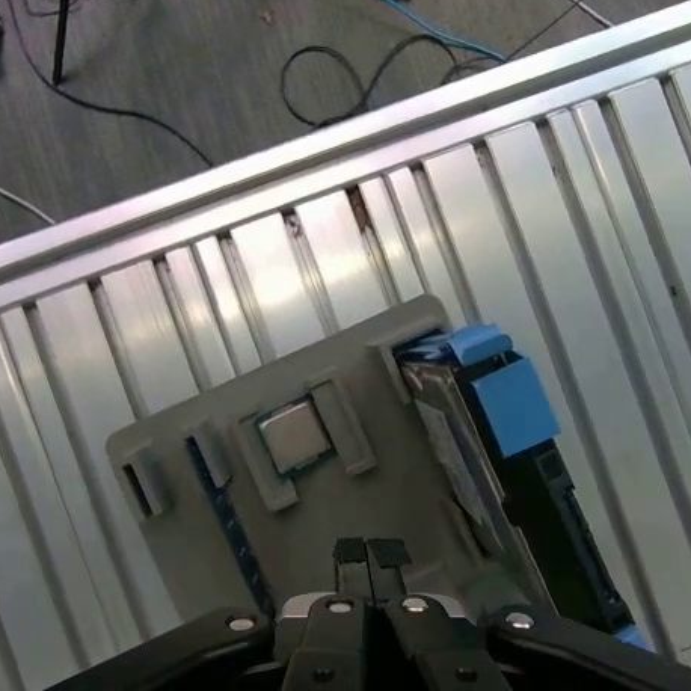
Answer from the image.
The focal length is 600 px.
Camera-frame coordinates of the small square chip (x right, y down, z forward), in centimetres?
-1.7, 5.5, 32.8
